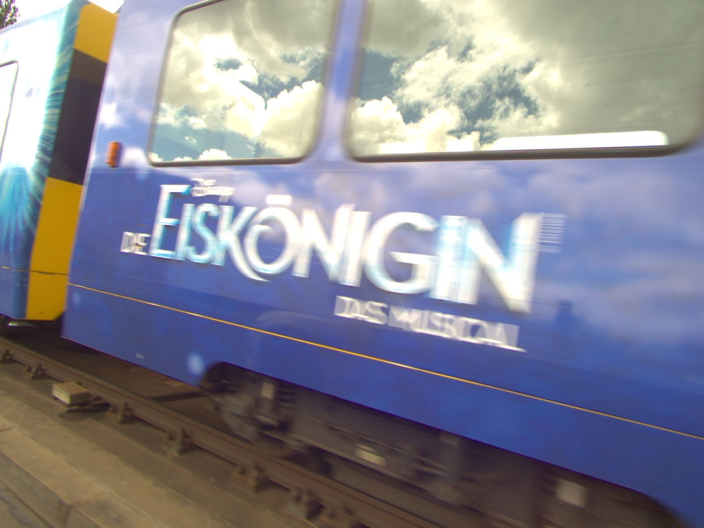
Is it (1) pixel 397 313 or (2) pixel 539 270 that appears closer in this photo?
(2) pixel 539 270

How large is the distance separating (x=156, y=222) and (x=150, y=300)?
508mm

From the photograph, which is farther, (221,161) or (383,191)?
(221,161)

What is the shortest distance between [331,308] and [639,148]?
1.41 m

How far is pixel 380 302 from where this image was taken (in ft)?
6.64

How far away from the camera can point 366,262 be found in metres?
2.07

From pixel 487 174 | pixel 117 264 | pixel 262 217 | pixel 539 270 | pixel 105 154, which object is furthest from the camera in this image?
pixel 105 154

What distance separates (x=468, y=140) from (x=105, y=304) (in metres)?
2.74

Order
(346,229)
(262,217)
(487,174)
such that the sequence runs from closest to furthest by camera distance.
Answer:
1. (487,174)
2. (346,229)
3. (262,217)

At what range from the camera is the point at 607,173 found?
1.63 metres

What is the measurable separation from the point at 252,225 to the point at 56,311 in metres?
2.19

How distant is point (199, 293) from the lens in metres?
2.63

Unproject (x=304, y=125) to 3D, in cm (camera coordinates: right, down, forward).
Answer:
(-26, -73, 241)

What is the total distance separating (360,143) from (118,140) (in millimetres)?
2174

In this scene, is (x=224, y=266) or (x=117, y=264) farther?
(x=117, y=264)

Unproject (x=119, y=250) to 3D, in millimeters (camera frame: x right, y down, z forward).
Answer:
(-1656, -94, 3135)

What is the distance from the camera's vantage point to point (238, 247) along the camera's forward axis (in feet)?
8.32

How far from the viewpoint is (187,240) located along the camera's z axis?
2.78 metres

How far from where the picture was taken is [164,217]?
2919 mm

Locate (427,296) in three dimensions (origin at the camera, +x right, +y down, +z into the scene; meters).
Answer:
(0.33, 0.14, 1.90)

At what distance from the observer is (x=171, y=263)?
2.81 metres

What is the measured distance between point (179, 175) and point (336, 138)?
3.73ft

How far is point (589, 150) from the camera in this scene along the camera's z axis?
1631 millimetres
